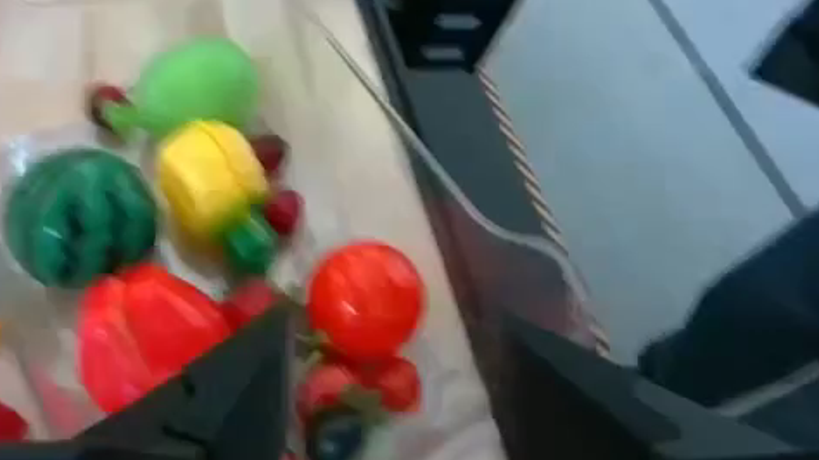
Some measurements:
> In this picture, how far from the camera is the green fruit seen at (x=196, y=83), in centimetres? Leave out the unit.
27.8
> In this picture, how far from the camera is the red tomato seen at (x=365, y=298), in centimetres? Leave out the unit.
24.2
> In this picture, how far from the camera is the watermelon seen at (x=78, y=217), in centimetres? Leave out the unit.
21.2
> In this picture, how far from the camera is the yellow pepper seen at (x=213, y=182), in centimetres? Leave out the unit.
25.3
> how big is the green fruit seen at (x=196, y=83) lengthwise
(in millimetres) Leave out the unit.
67
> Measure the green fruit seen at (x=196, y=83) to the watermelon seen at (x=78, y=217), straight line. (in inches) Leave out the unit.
3.9
